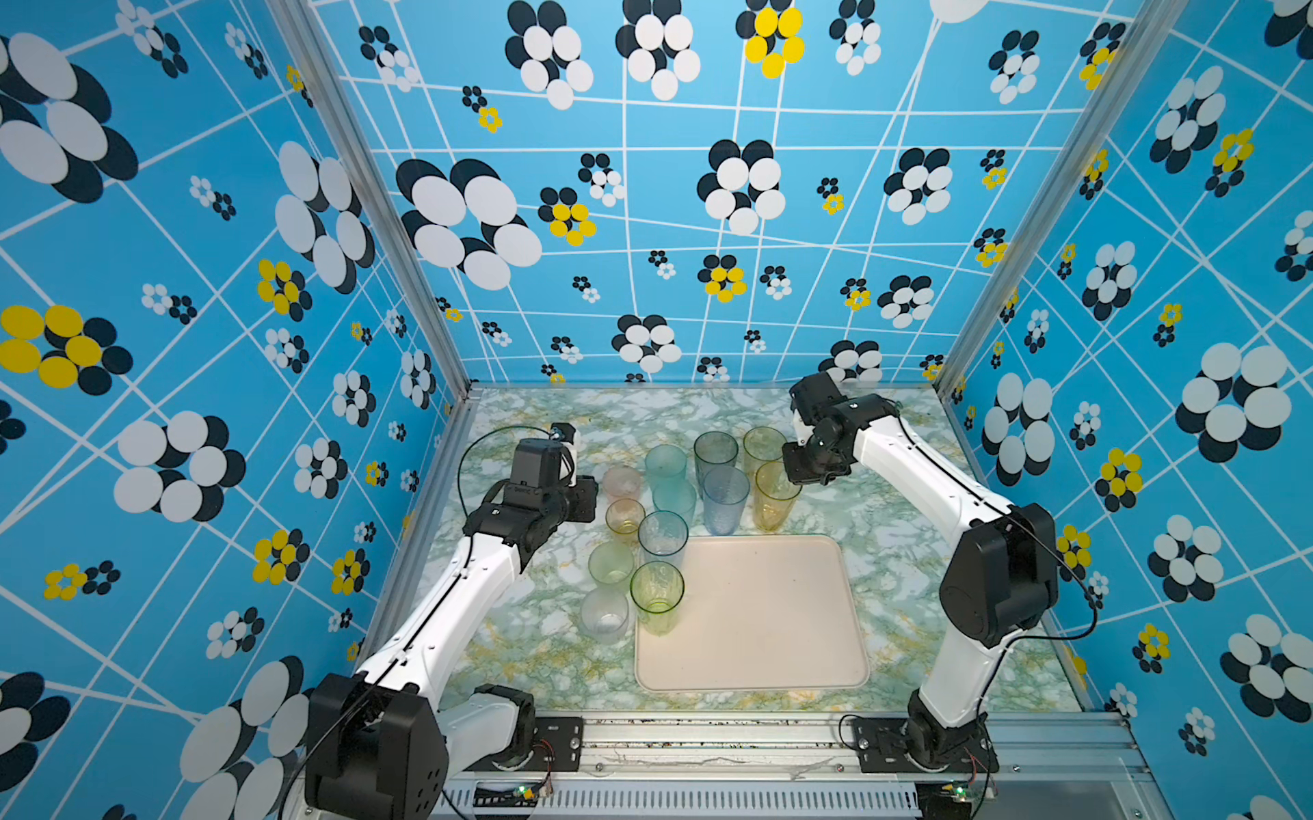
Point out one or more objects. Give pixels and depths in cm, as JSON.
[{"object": "short green cup", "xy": [611, 562], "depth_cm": 93.5}, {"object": "short pink dimpled cup", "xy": [620, 482], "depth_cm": 101.4}, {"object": "aluminium base rail", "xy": [751, 768], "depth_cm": 74.2}, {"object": "short yellow cup", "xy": [624, 516], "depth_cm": 97.3}, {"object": "blue tall dimpled cup", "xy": [723, 486], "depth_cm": 94.5}, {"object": "short clear dimpled cup", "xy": [604, 615], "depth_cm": 87.6}]
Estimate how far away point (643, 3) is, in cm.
71.6
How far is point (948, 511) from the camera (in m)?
0.522
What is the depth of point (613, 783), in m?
0.728
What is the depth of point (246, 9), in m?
0.640
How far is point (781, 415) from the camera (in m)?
1.170
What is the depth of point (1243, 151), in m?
0.610
